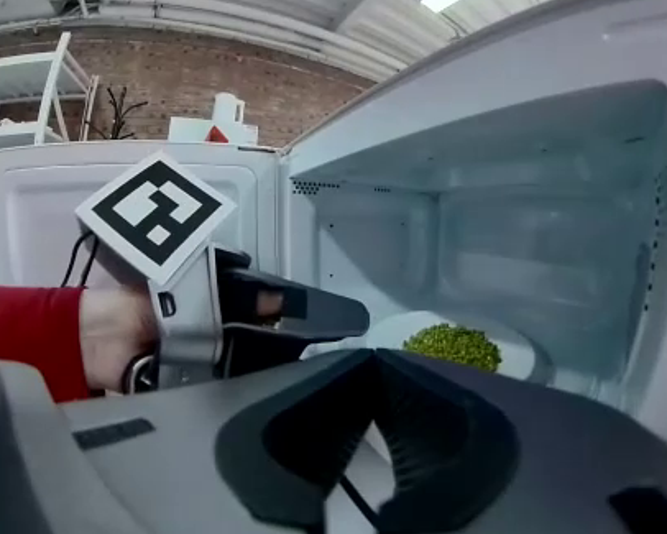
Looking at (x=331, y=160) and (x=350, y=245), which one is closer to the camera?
(x=331, y=160)

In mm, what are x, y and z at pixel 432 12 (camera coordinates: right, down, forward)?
(802, -2216, 1368)

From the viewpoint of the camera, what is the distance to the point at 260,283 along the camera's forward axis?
144 mm

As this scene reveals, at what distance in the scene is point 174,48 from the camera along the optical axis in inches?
54.19

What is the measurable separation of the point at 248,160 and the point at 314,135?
93 millimetres

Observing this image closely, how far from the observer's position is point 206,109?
1636 millimetres

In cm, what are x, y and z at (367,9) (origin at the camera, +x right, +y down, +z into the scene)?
(18.7, -198.5, 129.8)

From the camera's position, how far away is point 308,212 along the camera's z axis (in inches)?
10.26

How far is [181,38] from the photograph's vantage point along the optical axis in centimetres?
136.9

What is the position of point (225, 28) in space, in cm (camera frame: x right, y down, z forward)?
(-93.0, -178.9, 136.2)

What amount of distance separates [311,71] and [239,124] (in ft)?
4.011

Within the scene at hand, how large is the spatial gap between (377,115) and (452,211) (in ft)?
0.900

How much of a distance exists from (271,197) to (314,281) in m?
0.103

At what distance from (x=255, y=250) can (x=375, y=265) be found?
0.507ft

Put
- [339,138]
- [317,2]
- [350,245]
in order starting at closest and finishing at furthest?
[339,138]
[350,245]
[317,2]

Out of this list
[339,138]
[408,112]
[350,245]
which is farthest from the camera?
[350,245]

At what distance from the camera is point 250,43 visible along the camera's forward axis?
161.7cm

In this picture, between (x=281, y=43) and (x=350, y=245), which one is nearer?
(x=350, y=245)

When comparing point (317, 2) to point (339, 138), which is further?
point (317, 2)

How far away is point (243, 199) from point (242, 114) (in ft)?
5.131

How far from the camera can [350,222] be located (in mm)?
291

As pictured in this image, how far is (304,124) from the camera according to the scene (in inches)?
79.34

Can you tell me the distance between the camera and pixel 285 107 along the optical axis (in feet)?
6.249
